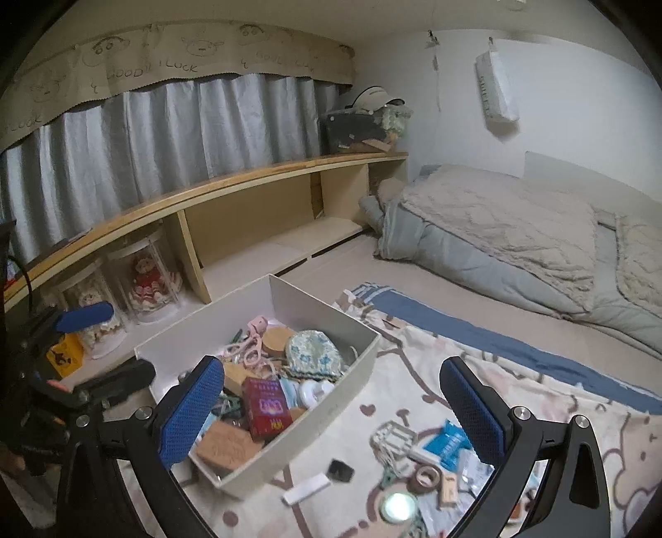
**Question:** Distance of the floral pouch at <313, 352> relative to the folded quilt at <517, 248>? Reply in plain English.
**Answer:** Straight line: 21.9 inches.

**Question:** Please compute the straight-line distance between the white stick at <306, 488> and the tape roll at <428, 478>. Reply in plain English.
**Answer:** The distance is about 5.8 inches.

**Question:** For the black square at <340, 471> and the wooden shelf at <248, 215>, which is farther from the camera? Reply in plain English.
**Answer:** The wooden shelf is the farther one.

**Question:** Tell me if the white stick at <306, 488> is beyond 15 inches from the camera.
**Answer:** no

**Question:** Depth estimate for the red carton at <267, 404>, please. Reply in plain English.
**Answer:** It's about 10.9 inches away.

